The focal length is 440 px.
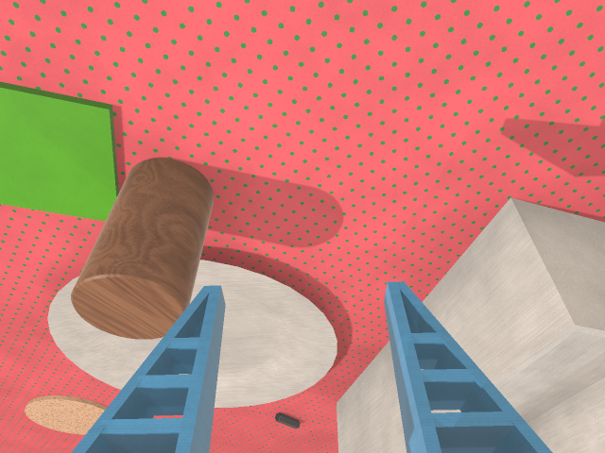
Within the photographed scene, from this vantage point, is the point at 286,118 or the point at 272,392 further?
the point at 272,392

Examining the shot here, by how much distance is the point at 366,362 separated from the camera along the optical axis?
1.331 feet

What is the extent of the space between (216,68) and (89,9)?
0.190ft

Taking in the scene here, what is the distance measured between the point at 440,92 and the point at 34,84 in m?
0.200

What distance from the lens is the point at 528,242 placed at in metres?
0.239

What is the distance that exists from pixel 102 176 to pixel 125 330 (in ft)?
0.297

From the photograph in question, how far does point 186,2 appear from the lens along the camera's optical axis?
0.187 m

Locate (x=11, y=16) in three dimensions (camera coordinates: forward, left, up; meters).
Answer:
(0.191, 0.128, 0.092)

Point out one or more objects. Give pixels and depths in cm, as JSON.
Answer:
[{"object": "bin", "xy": [508, 327], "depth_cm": 24.0}, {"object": "coaster", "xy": [64, 413], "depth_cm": 48.5}, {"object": "tile", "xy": [57, 153], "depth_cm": 23.6}, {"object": "cylinder", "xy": [146, 251], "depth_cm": 19.5}, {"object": "plate", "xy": [254, 343], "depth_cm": 37.5}]

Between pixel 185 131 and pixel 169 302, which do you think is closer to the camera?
pixel 169 302

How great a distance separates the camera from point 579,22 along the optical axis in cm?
19.1

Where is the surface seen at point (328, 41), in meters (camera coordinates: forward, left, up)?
(0.198, -0.012, 0.084)

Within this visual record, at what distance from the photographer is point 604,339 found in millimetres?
367

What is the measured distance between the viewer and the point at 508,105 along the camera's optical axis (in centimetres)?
21.9

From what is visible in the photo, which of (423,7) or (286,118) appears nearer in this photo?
(423,7)

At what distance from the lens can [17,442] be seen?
56.0cm

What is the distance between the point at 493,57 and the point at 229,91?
126 mm

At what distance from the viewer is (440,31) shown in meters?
0.194
